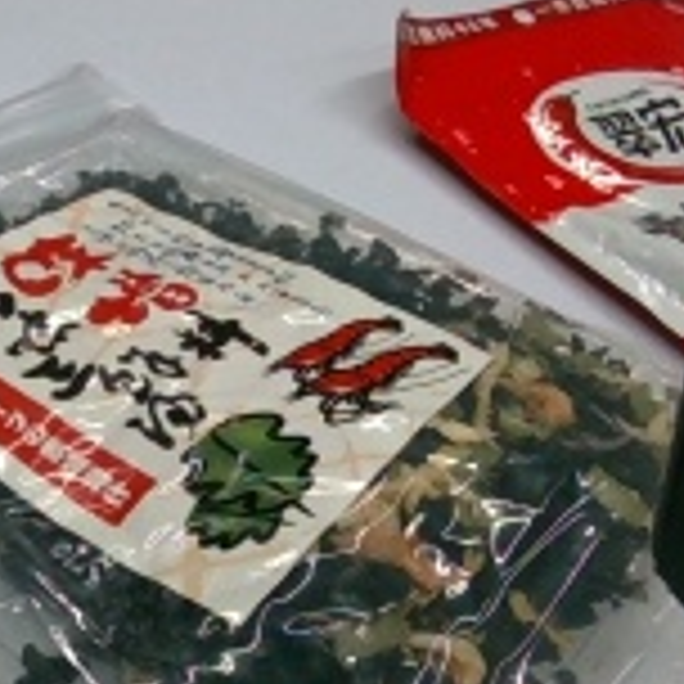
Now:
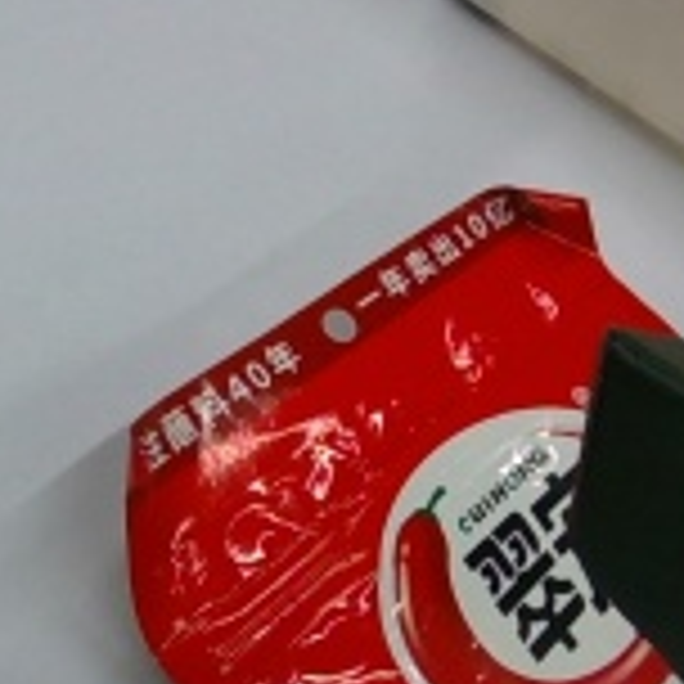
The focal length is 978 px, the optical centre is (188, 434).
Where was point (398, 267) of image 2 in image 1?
[564, 0]
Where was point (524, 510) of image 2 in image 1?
[630, 110]
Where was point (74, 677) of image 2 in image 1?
[359, 137]
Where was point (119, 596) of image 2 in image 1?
[385, 118]
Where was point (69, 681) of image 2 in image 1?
[357, 138]
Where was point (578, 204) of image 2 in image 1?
out of view
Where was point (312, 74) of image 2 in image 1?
out of view
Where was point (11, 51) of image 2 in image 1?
out of view
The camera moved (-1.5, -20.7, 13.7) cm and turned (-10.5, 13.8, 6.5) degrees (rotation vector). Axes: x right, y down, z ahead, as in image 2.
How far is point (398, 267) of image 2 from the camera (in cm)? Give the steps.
In image 1: (564, 0)
Lens distortion: small
With the camera's turn undone = (564, 0) rotated by (10.5, -13.8, -6.5) degrees = (274, -233)
Disparity in y = -233 − 267 = -500 px
Pixels from centre = -233 − 434 = -667 px
Depth = (focal length × move down − pixels from centre × move ahead) ÷ disparity = (978 × (-20.7) − (-667) × 13.7) ÷ (-500) = (-20244.6 − (-9137.9)) ÷ (-500) = -11106.7 ÷ (-500) = 22.2 cm
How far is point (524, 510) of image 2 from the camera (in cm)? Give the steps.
In image 1: (630, 110)
Lens distortion: small
With the camera's turn undone = (630, 110) rotated by (10.5, -13.8, -6.5) degrees = (345, -108)
Disparity in y = -108 − 510 = -618 px
Pixels from centre = -108 − 434 = -542 px
Depth = (focal length × move down − pixels from centre × move ahead) ÷ disparity = (978 × (-20.7) − (-542) × 13.7) ÷ (-618) = (-20244.6 − (-7425.4)) ÷ (-618) = -12819.2 ÷ (-618) = 20.7 cm
